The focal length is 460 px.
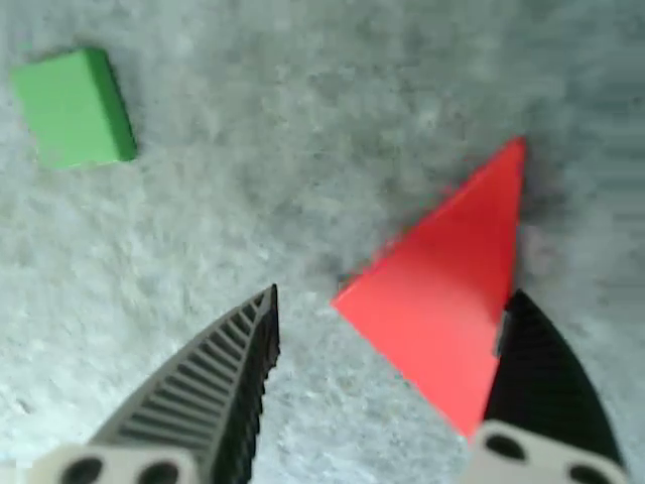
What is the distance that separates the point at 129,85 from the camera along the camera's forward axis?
150mm

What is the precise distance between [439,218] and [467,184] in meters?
0.01

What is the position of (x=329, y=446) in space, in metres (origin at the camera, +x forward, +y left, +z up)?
(0.172, -0.006, -0.078)

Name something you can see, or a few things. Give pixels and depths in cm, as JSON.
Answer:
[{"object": "red triangle", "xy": [448, 304], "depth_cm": 13.4}]

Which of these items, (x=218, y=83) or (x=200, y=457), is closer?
(x=200, y=457)

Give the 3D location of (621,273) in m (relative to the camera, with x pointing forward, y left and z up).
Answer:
(0.121, -0.081, -0.009)

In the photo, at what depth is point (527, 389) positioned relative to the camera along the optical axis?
0.09m

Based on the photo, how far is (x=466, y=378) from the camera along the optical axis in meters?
0.14

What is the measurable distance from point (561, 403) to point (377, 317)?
0.216 ft

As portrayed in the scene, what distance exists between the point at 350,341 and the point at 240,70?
9.3 cm

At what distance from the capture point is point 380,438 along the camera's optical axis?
0.16 metres

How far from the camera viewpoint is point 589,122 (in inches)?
4.41

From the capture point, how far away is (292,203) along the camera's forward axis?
0.15 meters

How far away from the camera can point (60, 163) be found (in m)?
0.17

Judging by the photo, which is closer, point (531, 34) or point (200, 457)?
point (200, 457)

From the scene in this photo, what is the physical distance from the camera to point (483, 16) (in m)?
0.11

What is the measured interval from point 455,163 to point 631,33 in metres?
0.05

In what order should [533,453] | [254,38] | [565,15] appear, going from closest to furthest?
[533,453]
[565,15]
[254,38]
